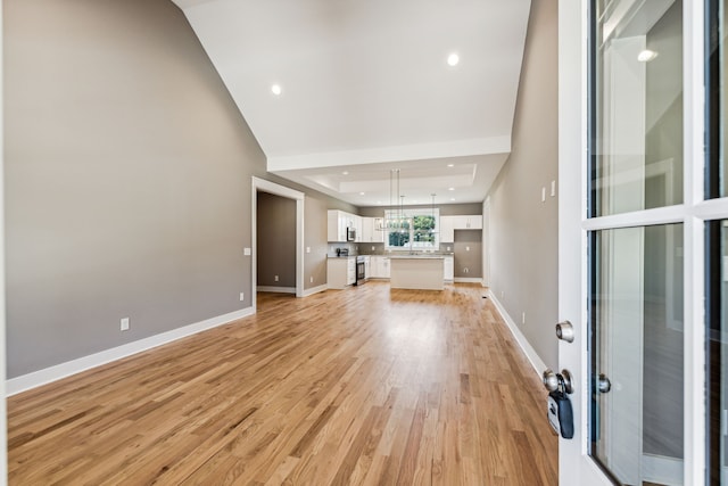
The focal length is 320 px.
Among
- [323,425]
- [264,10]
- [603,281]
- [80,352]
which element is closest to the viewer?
[603,281]

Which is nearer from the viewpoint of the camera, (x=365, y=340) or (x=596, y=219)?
(x=596, y=219)

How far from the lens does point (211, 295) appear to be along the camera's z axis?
4.41 meters

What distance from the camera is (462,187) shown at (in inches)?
291

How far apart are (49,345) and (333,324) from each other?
9.65 ft

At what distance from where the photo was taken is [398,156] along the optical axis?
4914 mm

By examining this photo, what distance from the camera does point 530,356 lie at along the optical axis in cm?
311

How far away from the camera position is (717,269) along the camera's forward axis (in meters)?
0.47

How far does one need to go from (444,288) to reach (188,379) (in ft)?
21.6

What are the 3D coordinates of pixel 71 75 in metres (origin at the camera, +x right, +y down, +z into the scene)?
(-2.64, -1.51, 2.85)

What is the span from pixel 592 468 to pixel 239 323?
462cm

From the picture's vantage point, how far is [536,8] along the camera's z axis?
9.73 feet

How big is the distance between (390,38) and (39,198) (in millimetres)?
3757

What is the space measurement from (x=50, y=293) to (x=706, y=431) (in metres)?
3.90

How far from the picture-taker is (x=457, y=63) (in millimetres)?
3713

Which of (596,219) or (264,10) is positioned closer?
(596,219)

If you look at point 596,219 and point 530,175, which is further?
point 530,175

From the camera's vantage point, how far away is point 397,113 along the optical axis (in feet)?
14.5

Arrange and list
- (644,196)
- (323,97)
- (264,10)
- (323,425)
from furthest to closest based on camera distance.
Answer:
(323,97), (264,10), (323,425), (644,196)

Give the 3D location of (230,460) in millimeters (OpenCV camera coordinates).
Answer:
(-725, 1178, 1717)

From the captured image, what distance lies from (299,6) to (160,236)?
9.99 feet

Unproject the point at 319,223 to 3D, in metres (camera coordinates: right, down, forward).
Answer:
(-1.12, -0.48, 7.88)

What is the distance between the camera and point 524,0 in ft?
10.3
